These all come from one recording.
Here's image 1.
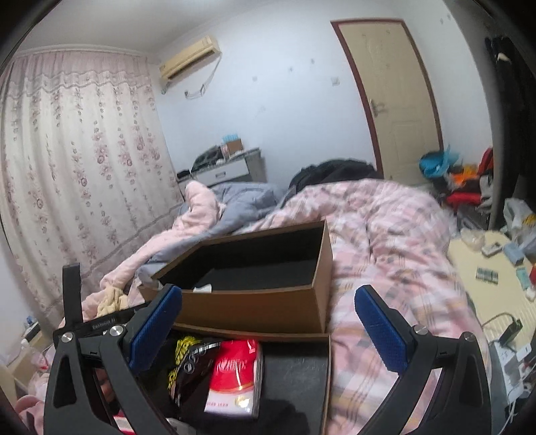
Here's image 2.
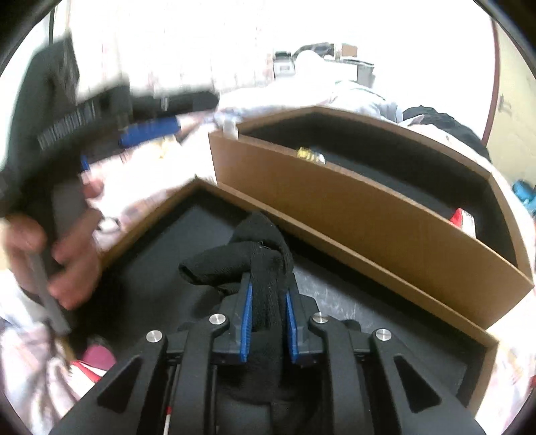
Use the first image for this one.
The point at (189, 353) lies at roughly 7.7 inches from the camera.
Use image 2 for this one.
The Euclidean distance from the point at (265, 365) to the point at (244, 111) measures 18.7 inches.
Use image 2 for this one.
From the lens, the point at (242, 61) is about 53.1 inches away.
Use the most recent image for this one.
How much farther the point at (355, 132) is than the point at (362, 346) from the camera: 8.7 inches.
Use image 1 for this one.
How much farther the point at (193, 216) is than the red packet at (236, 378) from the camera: 20.7 inches.
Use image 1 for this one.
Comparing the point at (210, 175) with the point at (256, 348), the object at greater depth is the point at (210, 175).
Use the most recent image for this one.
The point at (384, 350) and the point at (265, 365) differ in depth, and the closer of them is the point at (384, 350).
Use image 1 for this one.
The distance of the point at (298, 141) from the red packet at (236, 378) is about 85.4 inches.
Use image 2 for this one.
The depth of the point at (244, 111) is 16.4 inches.
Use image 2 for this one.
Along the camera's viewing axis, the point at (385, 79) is 51.9 inches out.
